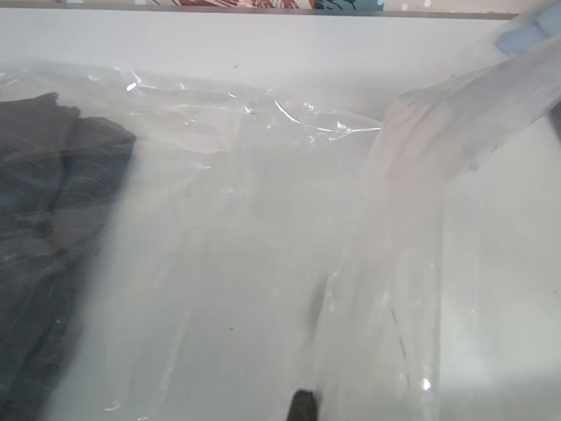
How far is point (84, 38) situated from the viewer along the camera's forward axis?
0.40 m

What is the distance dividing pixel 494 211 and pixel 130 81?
340mm

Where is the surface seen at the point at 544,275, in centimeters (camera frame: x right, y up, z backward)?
(19.6, -4.4, -27.4)

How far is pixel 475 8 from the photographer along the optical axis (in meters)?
0.47

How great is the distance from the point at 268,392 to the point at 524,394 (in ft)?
0.53

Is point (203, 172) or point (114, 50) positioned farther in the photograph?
point (114, 50)

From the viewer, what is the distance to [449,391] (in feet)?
0.79

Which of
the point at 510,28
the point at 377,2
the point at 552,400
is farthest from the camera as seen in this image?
the point at 377,2

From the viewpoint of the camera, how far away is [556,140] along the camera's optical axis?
337 millimetres

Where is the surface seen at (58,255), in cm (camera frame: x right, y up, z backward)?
(-15.1, -2.7, -28.2)

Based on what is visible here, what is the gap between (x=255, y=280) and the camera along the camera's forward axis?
276mm

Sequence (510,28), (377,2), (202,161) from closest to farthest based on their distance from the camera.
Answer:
(202,161), (510,28), (377,2)

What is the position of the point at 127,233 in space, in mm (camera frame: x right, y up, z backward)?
(-109, -15, -292)

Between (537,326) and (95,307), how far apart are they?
0.974ft

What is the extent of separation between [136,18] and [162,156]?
183 millimetres

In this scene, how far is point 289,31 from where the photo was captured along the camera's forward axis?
16.11 inches

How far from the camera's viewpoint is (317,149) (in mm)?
331

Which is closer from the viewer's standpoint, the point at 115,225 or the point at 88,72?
the point at 115,225

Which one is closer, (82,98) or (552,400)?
(552,400)

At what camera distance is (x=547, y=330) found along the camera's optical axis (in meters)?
0.26

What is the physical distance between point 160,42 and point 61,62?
3.62 inches

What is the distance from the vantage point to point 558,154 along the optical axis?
1.077 feet

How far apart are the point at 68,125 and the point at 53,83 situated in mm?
57
